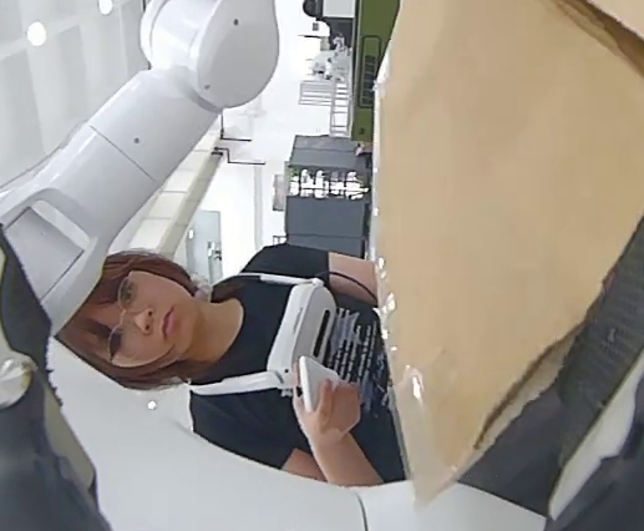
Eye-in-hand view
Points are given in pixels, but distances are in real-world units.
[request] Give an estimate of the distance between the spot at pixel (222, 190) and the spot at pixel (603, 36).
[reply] 697.5 centimeters or so.
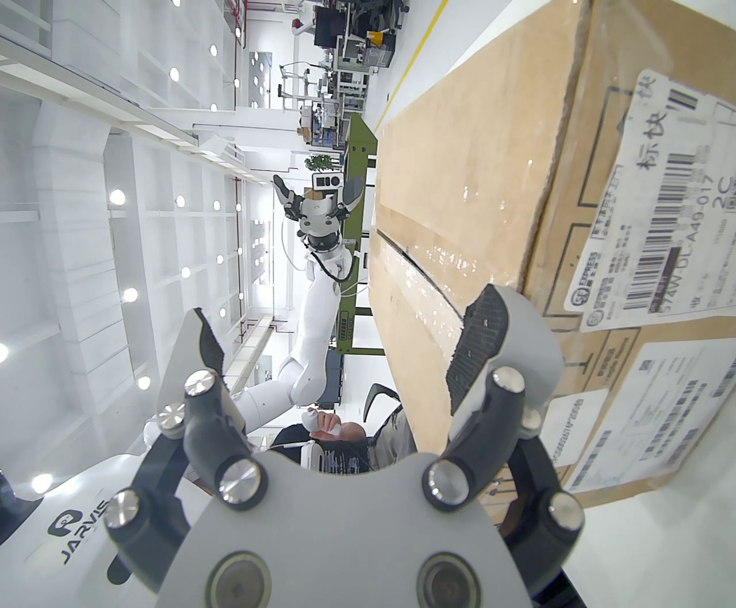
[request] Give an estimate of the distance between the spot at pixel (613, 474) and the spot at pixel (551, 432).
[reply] 6.5 centimeters or so.
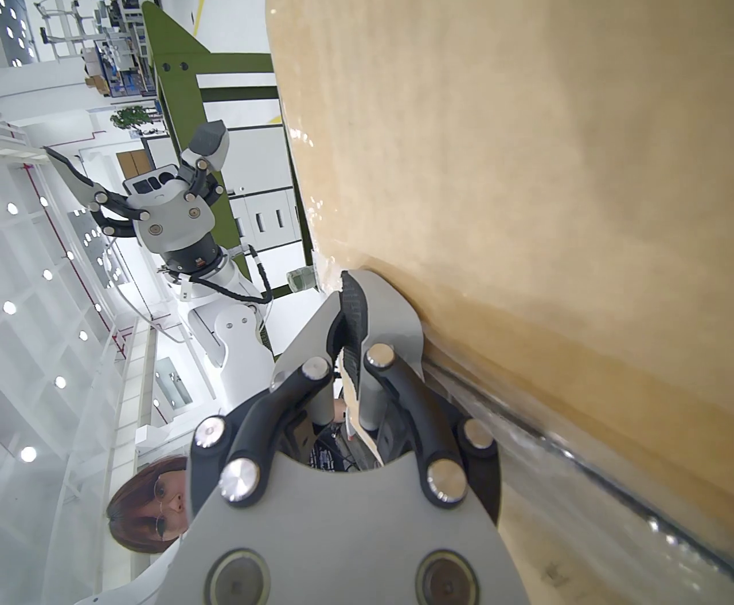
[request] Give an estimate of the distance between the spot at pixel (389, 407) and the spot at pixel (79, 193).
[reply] 29.3 centimeters or so.
